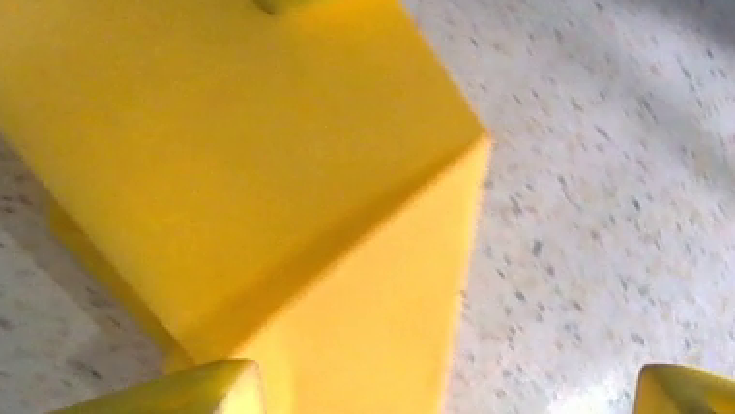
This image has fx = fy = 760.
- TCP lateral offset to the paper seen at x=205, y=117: left: 58 mm
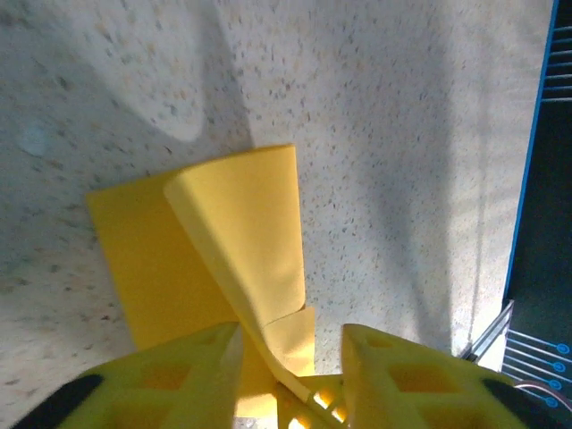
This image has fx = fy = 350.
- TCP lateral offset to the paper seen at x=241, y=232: left: 23 mm
